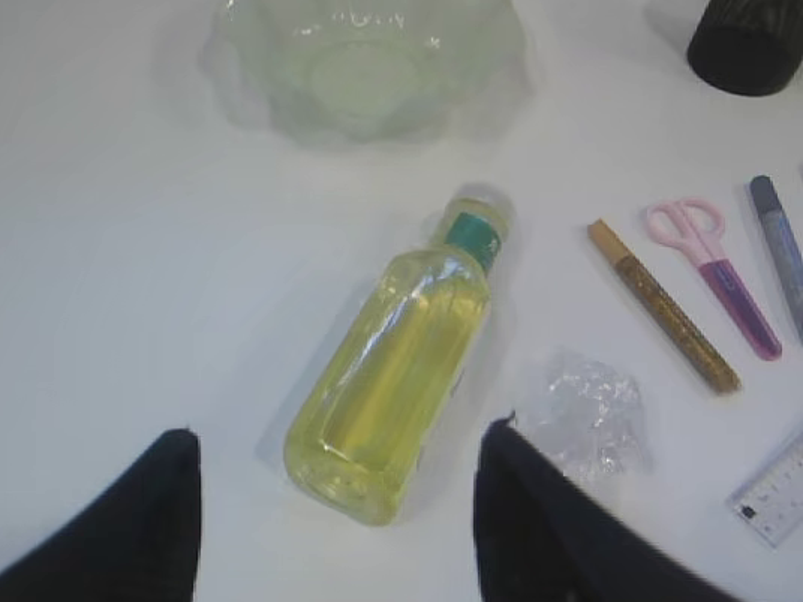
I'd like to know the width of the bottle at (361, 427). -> roughly 5.8 cm
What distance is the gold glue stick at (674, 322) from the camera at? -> roughly 42.8 cm
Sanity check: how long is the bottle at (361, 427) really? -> roughly 19.1 cm
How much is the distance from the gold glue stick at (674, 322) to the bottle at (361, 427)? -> roughly 20.9 cm
